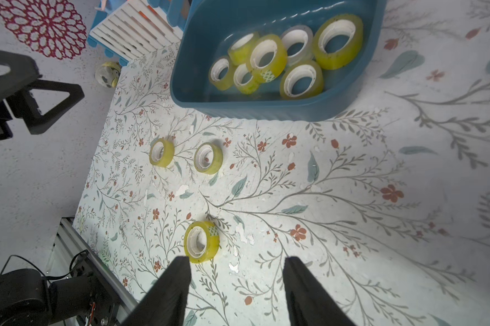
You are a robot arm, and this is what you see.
Query: How far is the tape roll at [346, 23] from where the fingertips are?
Result: 9.5in
Query: How far is the teal storage box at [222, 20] from where the fingertips are?
Result: 13.1in
